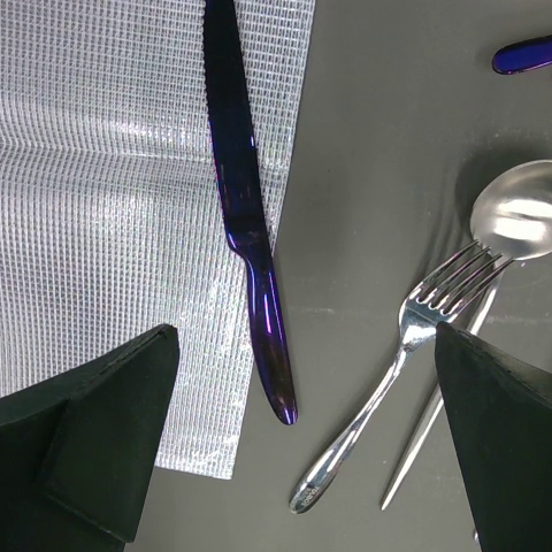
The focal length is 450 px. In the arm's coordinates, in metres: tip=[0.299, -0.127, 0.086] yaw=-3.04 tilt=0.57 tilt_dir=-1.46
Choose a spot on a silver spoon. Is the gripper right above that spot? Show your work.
Silver spoon: pixel (537, 206)
Where the gripper would land: (307, 273)
Error right in the image ≈ 0.094 m
Error up in the image ≈ 0.035 m
Image right, in the arm's axes = (cos(yaw), sin(yaw)) = (cos(-3.04), sin(-3.04)) = (-0.995, -0.101)
Image up, in the arm's axes = (-sin(yaw), cos(yaw)) = (0.101, -0.995)
Move = error right * image right + error up * image up = 0.094 * (-0.995, -0.101) + 0.035 * (0.101, -0.995) = (-0.090, -0.044) m
Target = tip + move = (0.299, -0.127) + (-0.090, -0.044) = (0.209, -0.171) m
Distance to move = sqrt((-0.090)^2 + (-0.044)^2) = 0.100 m
Lined up (within 0.02 m)? 0.100 >= 0.02, so no
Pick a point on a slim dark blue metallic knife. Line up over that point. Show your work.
Slim dark blue metallic knife: pixel (230, 117)
Where the gripper would land: (307, 273)
Error right in the image ≈ -0.032 m
Error up in the image ≈ 0.071 m
Image right, in the arm's axes = (cos(yaw), sin(yaw)) = (cos(-3.04), sin(-3.04)) = (-0.995, -0.101)
Image up, in the arm's axes = (-sin(yaw), cos(yaw)) = (0.101, -0.995)
Move = error right * image right + error up * image up = -0.032 * (-0.995, -0.101) + 0.071 * (0.101, -0.995) = (0.039, -0.067) m
Target = tip + move = (0.299, -0.127) + (0.039, -0.067) = (0.338, -0.194) m
Distance to move = sqrt(0.039^2 + (-0.067)^2) = 0.078 m
Lined up to begin with (within 0.02 m)? 0.078 >= 0.02, so no
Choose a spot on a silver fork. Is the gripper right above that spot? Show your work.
Silver fork: pixel (460, 281)
Where the gripper would land: (307, 273)
Error right in the image ≈ 0.073 m
Error up in the image ≈ -0.004 m
Image right, in the arm's axes = (cos(yaw), sin(yaw)) = (cos(-3.04), sin(-3.04)) = (-0.995, -0.101)
Image up, in the arm's axes = (-sin(yaw), cos(yaw)) = (0.101, -0.995)
Move = error right * image right + error up * image up = 0.073 * (-0.995, -0.101) + (-0.004) * (0.101, -0.995) = (-0.073, -0.003) m
Target = tip + move = (0.299, -0.127) + (-0.073, -0.003) = (0.226, -0.130) m
Distance to move = sqrt((-0.073)^2 + (-0.003)^2) = 0.073 m
Lined up (within 0.02 m)? 0.073 >= 0.02, so no
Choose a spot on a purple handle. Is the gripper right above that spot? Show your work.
Purple handle: pixel (529, 54)
Where the gripper would land: (307, 273)
Error right in the image ≈ 0.088 m
Error up in the image ≈ 0.093 m
Image right, in the arm's axes = (cos(yaw), sin(yaw)) = (cos(-3.04), sin(-3.04)) = (-0.995, -0.101)
Image up, in the arm's axes = (-sin(yaw), cos(yaw)) = (0.101, -0.995)
Move = error right * image right + error up * image up = 0.088 * (-0.995, -0.101) + 0.093 * (0.101, -0.995) = (-0.078, -0.101) m
Target = tip + move = (0.299, -0.127) + (-0.078, -0.101) = (0.221, -0.228) m
Distance to move = sqrt((-0.078)^2 + (-0.101)^2) = 0.128 m
Lined up (within 0.02 m)? 0.128 >= 0.02, so no
